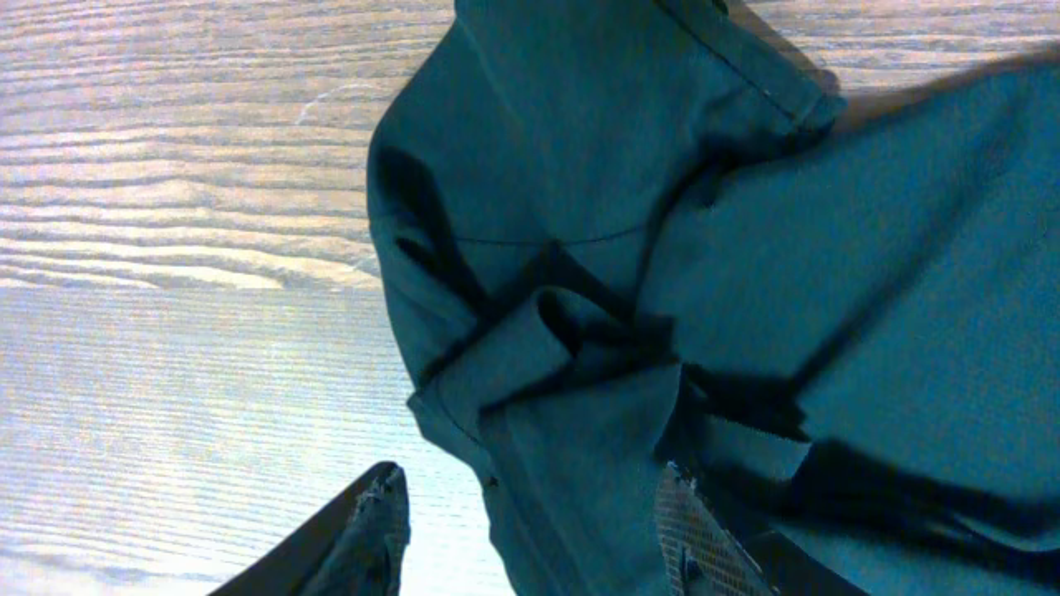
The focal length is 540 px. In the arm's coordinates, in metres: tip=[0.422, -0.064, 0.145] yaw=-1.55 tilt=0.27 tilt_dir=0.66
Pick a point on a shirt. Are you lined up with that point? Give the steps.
Shirt: pixel (563, 331)
Going straight down, the gripper lands at: (585, 302)
Gap right in the picture ≈ -0.008 m
Gap up in the picture ≈ -0.012 m
Picture right, in the arm's axes = (cos(yaw), sin(yaw)) = (cos(-1.55), sin(-1.55)) = (0.021, -1.000)
Picture up, in the arm's axes = (-sin(yaw), cos(yaw)) = (1.000, 0.021)
Move = gap right × picture right + gap up × picture up = -0.008 × (0.021, -1.000) + (-0.012) × (1.000, 0.021) = (-0.012, 0.008) m
Target = tip + move = (0.422, -0.064) + (-0.012, 0.008) = (0.410, -0.056) m
Length of the move = √((-0.012)² + 0.008²) = 0.014 m
Lined up (within 0.02 m)? 0.014 < 0.02, so yes
